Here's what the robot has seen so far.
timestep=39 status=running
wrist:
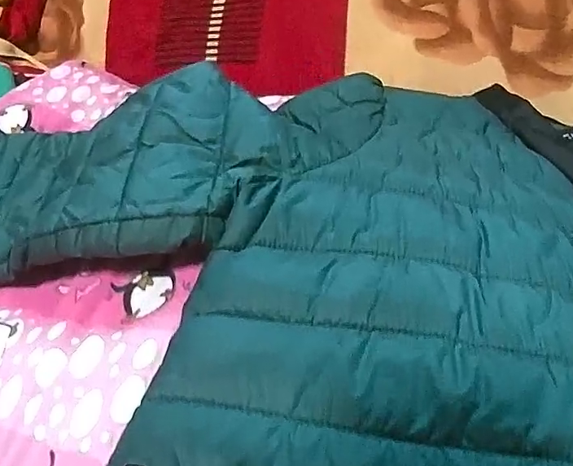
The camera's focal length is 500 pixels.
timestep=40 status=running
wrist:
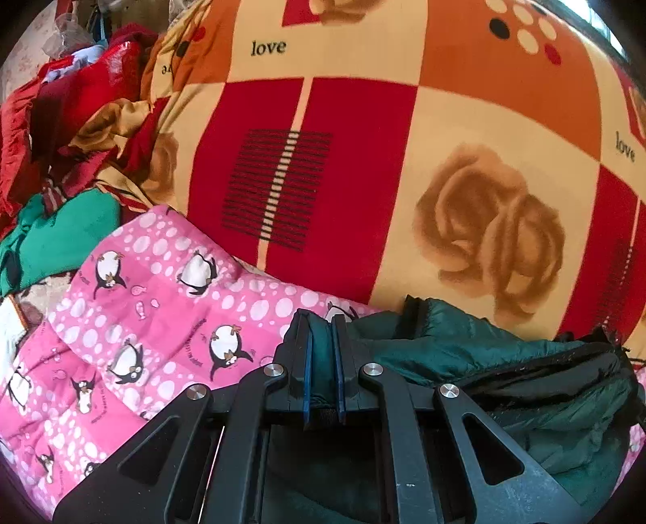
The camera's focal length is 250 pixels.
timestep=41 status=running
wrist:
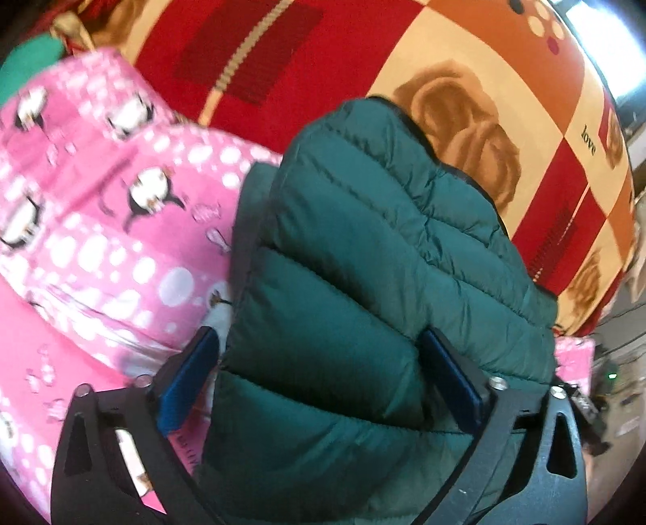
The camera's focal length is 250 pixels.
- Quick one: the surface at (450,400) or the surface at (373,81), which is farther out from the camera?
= surface at (373,81)
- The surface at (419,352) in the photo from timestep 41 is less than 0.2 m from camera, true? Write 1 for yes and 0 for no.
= 1
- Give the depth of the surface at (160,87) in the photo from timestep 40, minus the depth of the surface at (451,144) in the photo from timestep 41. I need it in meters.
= 0.056
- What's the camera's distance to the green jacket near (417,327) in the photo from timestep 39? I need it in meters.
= 0.203
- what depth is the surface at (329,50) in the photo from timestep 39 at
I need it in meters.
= 0.457
